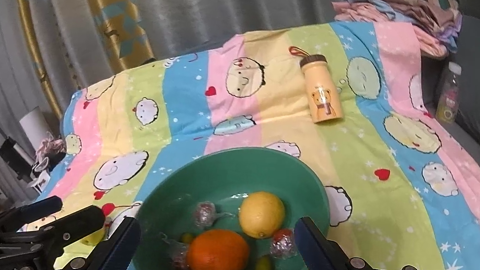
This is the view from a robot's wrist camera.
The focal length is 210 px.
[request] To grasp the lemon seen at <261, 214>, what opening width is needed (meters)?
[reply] About 0.053 m
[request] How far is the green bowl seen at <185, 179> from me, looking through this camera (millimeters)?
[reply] About 286 mm
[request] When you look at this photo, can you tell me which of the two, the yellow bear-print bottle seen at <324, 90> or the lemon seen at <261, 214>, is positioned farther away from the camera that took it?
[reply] The yellow bear-print bottle
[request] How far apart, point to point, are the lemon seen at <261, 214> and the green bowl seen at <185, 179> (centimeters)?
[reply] About 11.4 cm
